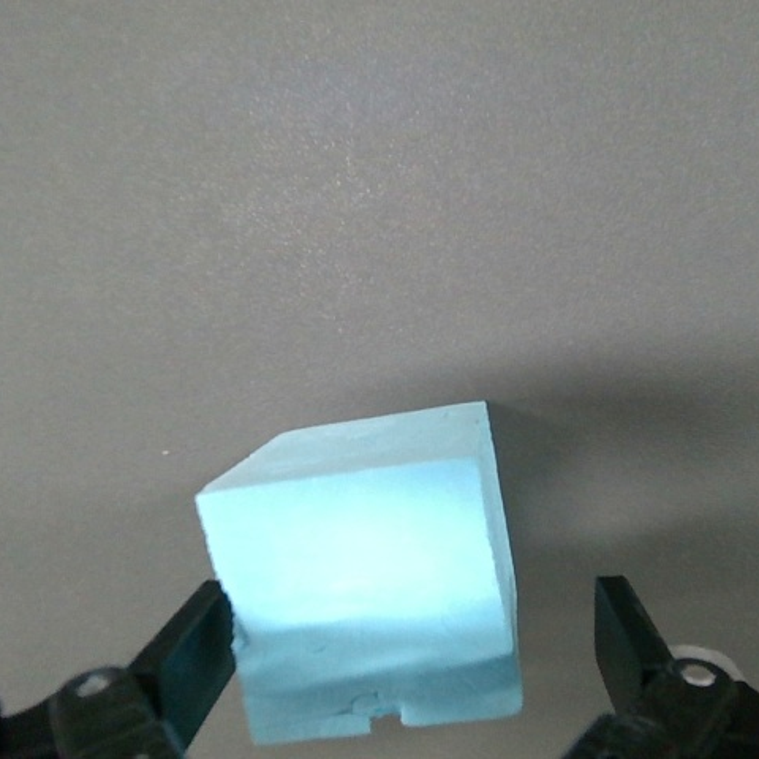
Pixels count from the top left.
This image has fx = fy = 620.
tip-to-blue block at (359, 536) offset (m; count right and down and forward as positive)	[-0.008, -0.037, -0.043]
